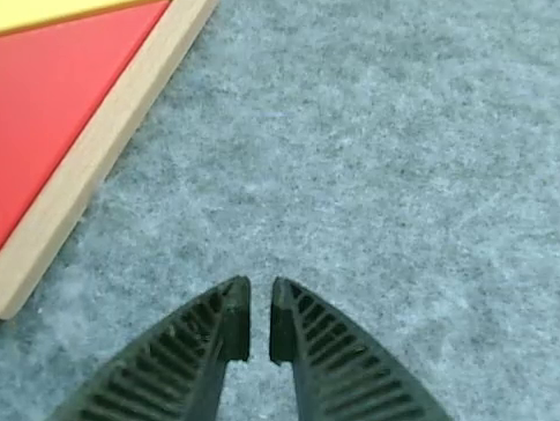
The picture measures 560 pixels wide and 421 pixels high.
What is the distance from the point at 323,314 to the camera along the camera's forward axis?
10.8 centimetres

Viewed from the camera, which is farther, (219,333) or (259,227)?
(259,227)

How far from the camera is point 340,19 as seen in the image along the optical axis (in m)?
0.178

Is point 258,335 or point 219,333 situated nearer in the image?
point 219,333

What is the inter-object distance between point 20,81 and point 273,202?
8.3cm

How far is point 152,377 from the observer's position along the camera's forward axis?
0.297 feet

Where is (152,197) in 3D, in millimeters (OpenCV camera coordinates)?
(-38, -4, 157)

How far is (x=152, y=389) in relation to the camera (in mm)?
89

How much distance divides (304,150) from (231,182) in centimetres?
2.5

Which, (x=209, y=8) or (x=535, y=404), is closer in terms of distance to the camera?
(x=535, y=404)

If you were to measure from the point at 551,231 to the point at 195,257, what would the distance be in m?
0.108

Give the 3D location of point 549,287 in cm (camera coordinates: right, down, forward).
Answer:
(8.0, 2.3, 15.5)

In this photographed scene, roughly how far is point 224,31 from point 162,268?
8.2 cm

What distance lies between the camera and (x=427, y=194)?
162 millimetres

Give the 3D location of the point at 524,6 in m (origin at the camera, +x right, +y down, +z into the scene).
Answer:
(0.087, -0.073, 0.183)

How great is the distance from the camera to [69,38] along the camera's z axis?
6.25 inches

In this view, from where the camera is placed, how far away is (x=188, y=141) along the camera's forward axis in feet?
0.532

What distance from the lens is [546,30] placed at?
0.594 feet

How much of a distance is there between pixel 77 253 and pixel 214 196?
1.66 inches

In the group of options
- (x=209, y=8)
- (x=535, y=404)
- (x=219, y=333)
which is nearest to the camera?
(x=219, y=333)

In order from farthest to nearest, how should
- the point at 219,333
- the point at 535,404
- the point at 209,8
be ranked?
1. the point at 209,8
2. the point at 535,404
3. the point at 219,333

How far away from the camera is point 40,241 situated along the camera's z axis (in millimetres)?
142

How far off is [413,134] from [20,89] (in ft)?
0.396
